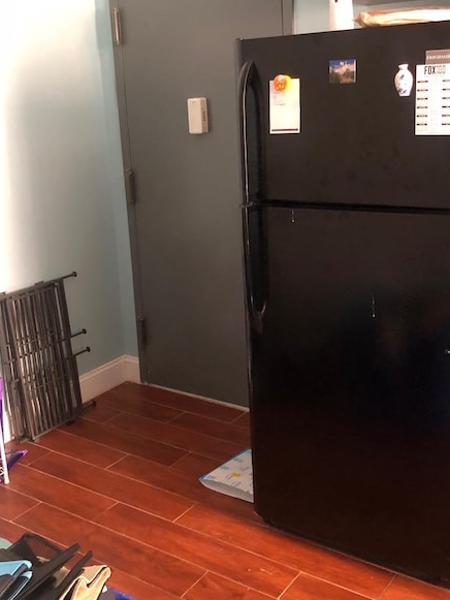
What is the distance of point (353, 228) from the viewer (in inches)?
81.7

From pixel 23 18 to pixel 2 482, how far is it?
1995mm

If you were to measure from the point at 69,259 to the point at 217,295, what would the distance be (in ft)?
2.49

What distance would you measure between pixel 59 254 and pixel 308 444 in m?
1.69

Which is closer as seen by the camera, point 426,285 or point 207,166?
point 426,285

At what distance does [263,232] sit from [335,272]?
275mm

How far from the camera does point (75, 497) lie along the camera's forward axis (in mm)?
2851

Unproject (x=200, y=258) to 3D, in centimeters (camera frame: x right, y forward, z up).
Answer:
(-12, 339, 20)

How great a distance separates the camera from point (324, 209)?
6.95 feet

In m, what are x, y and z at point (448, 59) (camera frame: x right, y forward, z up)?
(0.59, 1.82, 0.63)

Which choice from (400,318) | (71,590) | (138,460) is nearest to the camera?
(71,590)

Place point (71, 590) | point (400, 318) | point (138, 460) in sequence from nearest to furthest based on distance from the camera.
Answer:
point (71, 590)
point (400, 318)
point (138, 460)

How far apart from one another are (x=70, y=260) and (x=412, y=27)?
216 cm

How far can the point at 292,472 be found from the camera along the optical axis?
242 cm

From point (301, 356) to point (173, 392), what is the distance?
1.56 metres

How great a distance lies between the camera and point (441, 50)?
1822 millimetres

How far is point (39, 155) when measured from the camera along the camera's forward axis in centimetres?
329

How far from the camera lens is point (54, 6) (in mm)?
3226

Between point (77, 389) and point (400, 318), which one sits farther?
point (77, 389)

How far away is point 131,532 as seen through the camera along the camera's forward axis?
2.61 meters

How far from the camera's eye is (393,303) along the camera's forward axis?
2.06 meters

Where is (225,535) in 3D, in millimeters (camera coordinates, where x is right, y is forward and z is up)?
(3, 2556, -819)

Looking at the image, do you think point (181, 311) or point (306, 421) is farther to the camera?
point (181, 311)
